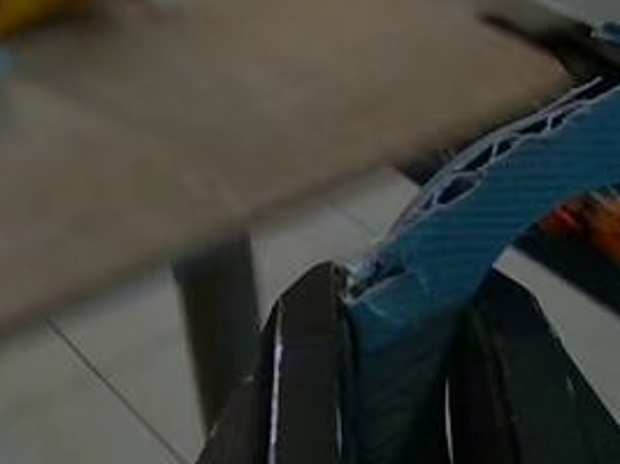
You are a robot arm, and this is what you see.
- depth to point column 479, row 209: 8.6 cm
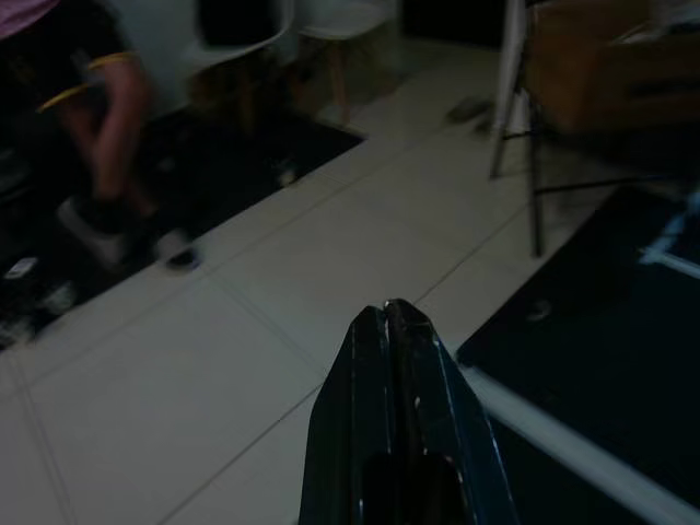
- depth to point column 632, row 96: 85.7 cm
